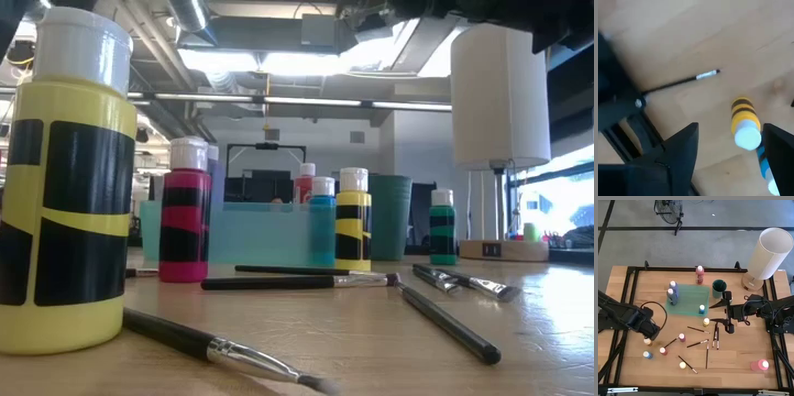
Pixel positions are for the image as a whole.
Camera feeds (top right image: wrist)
The left/right gap between the gripper fingers and the orange bottle at pixel (745,125) measures 2.2 centimeters right.
The fingertips would draw level with the orange bottle at pixel (745,125) after a forward move of 6.8 centimeters.
